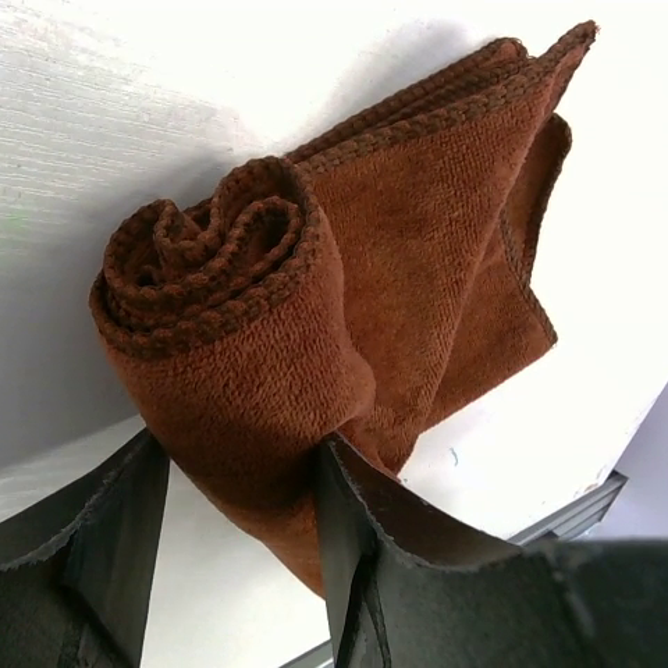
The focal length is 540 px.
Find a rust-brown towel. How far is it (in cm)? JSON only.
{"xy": [343, 319], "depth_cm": 13.3}
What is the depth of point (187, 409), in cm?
11.7
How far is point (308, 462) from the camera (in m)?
0.140
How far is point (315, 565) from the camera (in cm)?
17.9
